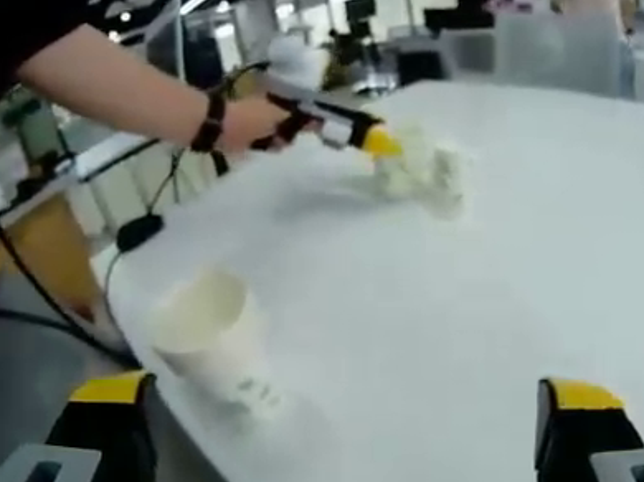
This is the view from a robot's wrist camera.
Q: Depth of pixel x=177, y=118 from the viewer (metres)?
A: 0.344 meters
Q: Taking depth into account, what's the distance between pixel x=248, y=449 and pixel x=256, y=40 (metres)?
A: 5.851 meters
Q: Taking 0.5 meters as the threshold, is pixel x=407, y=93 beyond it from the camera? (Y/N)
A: Y
